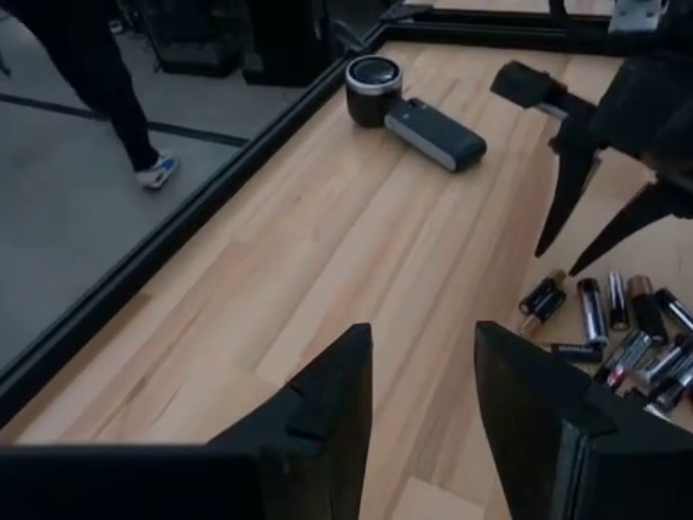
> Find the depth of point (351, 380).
7.6 cm
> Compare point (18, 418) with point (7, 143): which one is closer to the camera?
point (18, 418)
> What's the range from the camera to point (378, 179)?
43.4 cm
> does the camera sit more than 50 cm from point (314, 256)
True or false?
false
